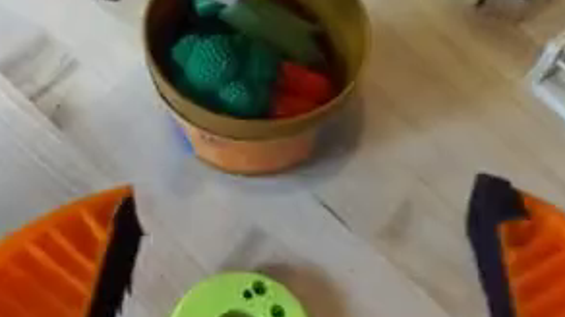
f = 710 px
- greater camera distance (the point at [372, 294], the point at [475, 20]): the point at [475, 20]
- the point at [256, 240] distance from viewpoint: 49.4cm
- the point at [538, 89] depth: 57.2cm
- depth to the point at [202, 227]: 49.5cm
- measured depth of the point at [473, 165]: 54.2cm
- the point at [473, 165] to the point at [256, 240] dist: 17.8cm
- depth of the point at [246, 267]: 48.4cm
